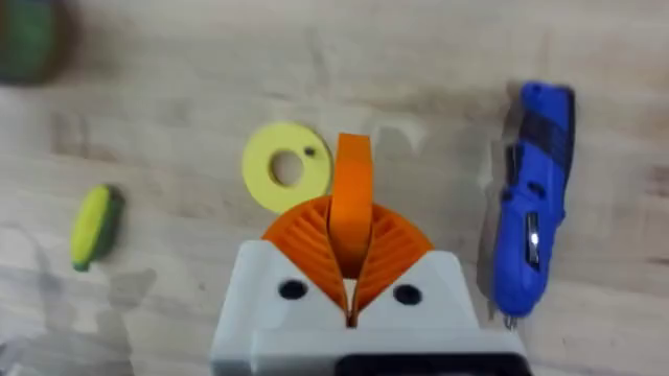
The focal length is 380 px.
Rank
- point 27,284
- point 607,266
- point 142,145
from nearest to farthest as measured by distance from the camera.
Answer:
point 607,266
point 142,145
point 27,284

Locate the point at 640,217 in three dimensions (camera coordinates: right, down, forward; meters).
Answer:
(0.282, 0.034, 0.358)

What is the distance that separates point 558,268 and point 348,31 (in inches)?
12.14

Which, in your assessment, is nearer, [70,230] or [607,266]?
[607,266]

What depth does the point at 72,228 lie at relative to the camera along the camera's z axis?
0.432 m

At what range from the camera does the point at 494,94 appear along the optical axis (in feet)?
1.187

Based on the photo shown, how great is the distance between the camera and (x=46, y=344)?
0.451 meters

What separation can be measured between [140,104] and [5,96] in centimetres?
16.0

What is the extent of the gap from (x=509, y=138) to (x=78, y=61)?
45.2 cm

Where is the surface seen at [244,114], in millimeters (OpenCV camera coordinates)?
(-98, -70, 394)

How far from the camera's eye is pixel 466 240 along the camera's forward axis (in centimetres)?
37.9

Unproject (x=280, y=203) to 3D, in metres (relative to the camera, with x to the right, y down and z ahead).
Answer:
(-0.059, 0.021, 0.384)

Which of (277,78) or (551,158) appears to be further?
(277,78)

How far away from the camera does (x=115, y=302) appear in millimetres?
435

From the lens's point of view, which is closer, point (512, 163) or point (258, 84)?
point (512, 163)

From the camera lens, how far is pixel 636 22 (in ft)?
1.117

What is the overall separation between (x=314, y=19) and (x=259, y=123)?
116 mm

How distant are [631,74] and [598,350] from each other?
264mm

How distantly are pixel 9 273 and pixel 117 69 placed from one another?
27.5cm

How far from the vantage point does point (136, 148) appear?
0.412 m

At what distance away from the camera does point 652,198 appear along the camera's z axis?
0.355 m

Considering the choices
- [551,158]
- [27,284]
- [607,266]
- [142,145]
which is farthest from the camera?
[27,284]

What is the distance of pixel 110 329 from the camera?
0.439 metres
